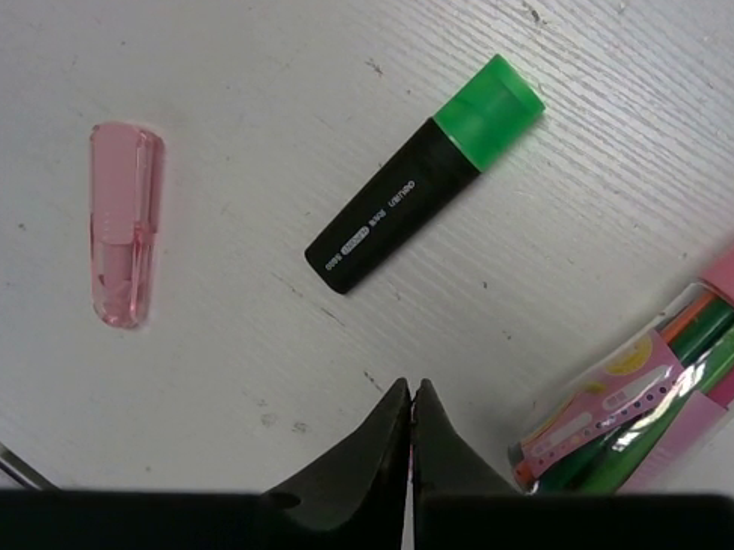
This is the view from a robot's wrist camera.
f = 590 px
[request] Find the distance between the pink translucent highlighter seen at (127, 151) and the camera. [centimeters] Tell me briefly.
[reply] About 24 cm from the camera.
[request] How far are the pink translucent highlighter seen at (127, 151) and the green-capped marker seen at (458, 143) from each other, in centimeters? Tell me briefly.
[reply] 14 cm or so.
[request] Sanity check: how long is the green-capped marker seen at (458, 143) really, in centimeters? Tell me briefly.
[reply] Around 10 cm long.
[request] Would the pink translucent highlighter seen at (127, 151) make it through a 5.9 cm-wide passage?
[reply] yes
[request] how long the pink translucent highlighter seen at (127, 151) is, in centimeters? Tell me briefly.
[reply] close to 9 cm
[request] Depth to the green-capped marker seen at (458, 143), please. [centimeters] Tell me briefly.
[reply] About 21 cm.
